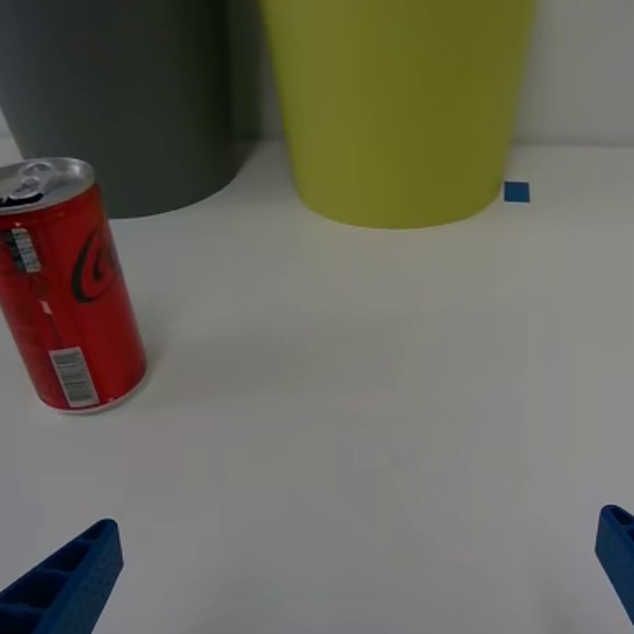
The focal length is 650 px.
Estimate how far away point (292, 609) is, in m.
0.217
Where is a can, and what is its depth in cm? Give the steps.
Pixel: (57, 285)
Edge pixels: (19, 163), (92, 411)
Size in pixels = sqrt((92 - 19)^2 + (411 - 163)^2) = 259 px
Actual size: about 11.0 cm
Distance from the camera = focal length * actual size / size in pixels = 650 * 11.0 / 259 = 27.6 cm
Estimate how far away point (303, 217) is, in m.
0.464
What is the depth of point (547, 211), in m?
0.459
